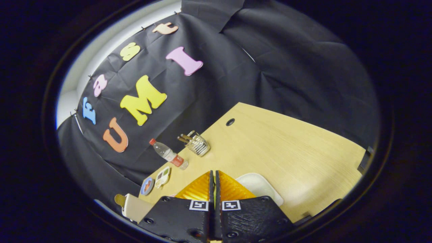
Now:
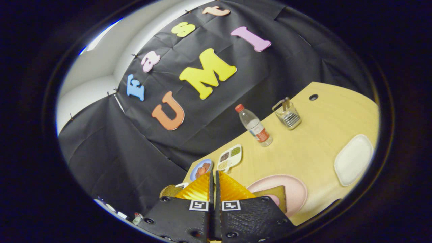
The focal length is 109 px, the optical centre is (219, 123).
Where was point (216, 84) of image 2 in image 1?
[150, 112]
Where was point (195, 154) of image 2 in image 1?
[144, 172]
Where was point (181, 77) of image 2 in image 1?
[121, 105]
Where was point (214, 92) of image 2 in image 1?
[148, 119]
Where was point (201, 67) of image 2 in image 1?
[137, 95]
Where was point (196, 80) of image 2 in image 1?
[133, 108]
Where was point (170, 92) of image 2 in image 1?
[114, 118]
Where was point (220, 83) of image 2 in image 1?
[153, 110]
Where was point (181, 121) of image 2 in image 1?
[126, 145]
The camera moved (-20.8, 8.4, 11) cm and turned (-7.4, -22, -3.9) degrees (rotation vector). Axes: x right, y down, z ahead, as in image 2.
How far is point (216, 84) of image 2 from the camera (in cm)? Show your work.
Match in image 1: (150, 112)
Lens distortion: too large to triangulate
Estimated depth ≈ 72.8 cm
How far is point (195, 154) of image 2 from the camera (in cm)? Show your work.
Match in image 1: (144, 172)
Lens distortion: too large to triangulate
Estimated depth ≈ 96.1 cm
